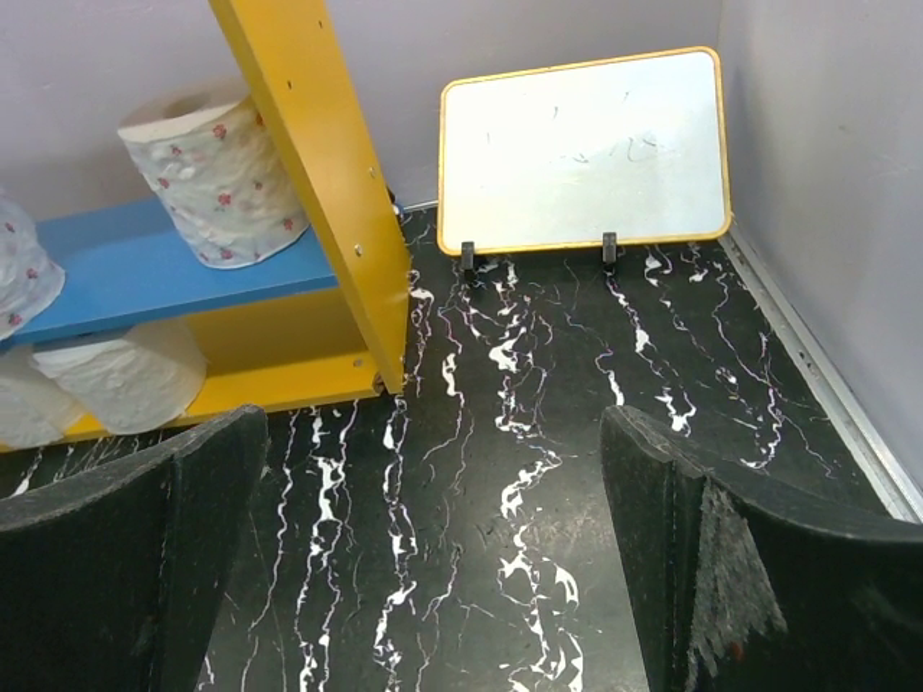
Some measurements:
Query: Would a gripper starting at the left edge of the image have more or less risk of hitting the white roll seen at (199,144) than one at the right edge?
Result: more
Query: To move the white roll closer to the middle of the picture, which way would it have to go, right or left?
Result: right
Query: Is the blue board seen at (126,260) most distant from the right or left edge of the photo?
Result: right
